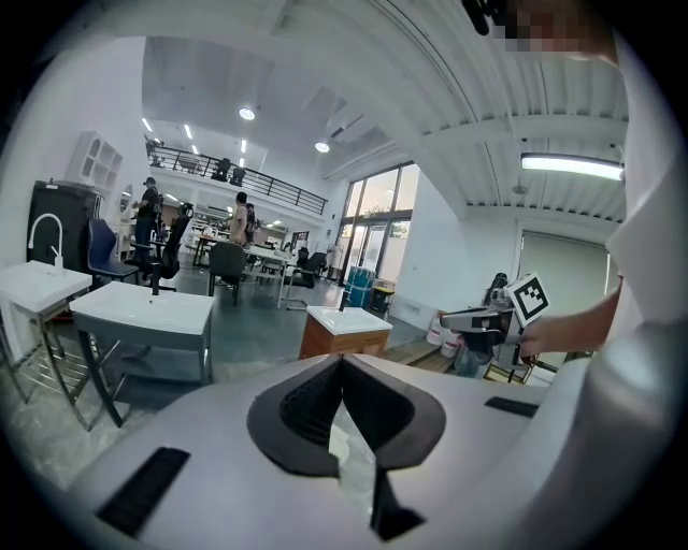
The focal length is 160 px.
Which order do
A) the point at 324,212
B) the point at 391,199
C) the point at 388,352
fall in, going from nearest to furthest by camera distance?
1. the point at 388,352
2. the point at 391,199
3. the point at 324,212

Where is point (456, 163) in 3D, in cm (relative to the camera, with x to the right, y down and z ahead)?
(154.6, -150.3, 163.0)

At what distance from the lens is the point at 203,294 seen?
73.68 inches

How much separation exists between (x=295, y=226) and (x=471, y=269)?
20.035 ft

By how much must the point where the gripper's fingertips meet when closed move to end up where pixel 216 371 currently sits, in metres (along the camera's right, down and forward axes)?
(-0.887, 0.624, 0.782)

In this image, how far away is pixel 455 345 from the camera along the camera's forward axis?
2.171 metres

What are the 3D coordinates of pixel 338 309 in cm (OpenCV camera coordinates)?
(-1.9, 29.0, 137.3)

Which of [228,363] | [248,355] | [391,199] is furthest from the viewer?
[391,199]

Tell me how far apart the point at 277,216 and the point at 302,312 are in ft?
16.007

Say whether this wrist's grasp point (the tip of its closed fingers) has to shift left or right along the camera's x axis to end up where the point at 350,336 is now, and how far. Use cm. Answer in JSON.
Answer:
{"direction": "right", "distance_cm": 6.2}

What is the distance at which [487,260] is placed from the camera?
2258mm

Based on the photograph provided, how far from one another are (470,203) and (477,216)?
0.963 ft

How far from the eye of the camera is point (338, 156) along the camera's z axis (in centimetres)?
565.5

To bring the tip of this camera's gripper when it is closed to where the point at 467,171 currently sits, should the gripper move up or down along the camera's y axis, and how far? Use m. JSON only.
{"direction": "up", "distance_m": 1.518}

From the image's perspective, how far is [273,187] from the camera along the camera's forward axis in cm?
548.0

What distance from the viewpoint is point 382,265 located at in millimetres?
4660

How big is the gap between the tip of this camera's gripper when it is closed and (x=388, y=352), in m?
2.134

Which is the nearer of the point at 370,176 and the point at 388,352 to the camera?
the point at 388,352

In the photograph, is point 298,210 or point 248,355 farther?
point 298,210

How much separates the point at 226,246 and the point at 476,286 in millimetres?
3772

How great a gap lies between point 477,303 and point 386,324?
2.240 m

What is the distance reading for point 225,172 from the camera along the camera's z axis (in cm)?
459.4

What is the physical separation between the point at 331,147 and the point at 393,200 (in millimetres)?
3274

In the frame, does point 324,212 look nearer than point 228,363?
No

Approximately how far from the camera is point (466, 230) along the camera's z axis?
2627mm

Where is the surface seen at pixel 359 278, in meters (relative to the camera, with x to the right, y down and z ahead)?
(0.425, 0.055, 3.545)

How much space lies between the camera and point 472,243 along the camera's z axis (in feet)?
8.230
